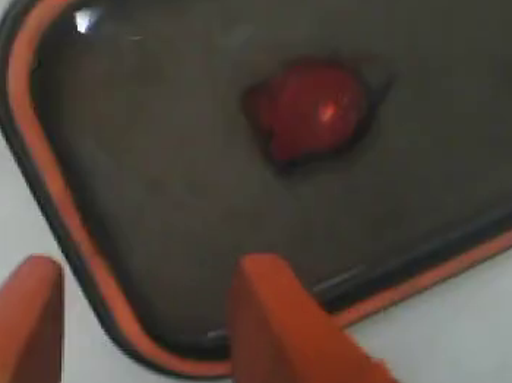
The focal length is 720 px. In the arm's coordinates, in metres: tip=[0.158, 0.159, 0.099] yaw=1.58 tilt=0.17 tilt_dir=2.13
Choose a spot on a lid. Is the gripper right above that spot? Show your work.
Lid: pixel (454, 2)
Where the gripper would land: (101, 128)
Offset right in the image ≈ 0.115 m
Offset up in the image ≈ 0.039 m
Image right, in the arm's axes = (cos(yaw), sin(yaw)) = (cos(1.58), sin(1.58)) = (-0.009, 1.000)
Image up, in the arm's axes = (-sin(yaw), cos(yaw)) = (-1.000, -0.009)
Move = offset right * image right + offset up * image up = 0.115 * (-0.009, 1.000) + 0.039 * (-1.000, -0.009) = (-0.040, 0.115) m
Goal = tip + move = (0.158, 0.159) + (-0.040, 0.115) = (0.118, 0.274) m
Length of the move = sqrt((-0.040)^2 + 0.115^2) = 0.122 m
Lined up (within 0.02 m)? 0.122 >= 0.02, so no
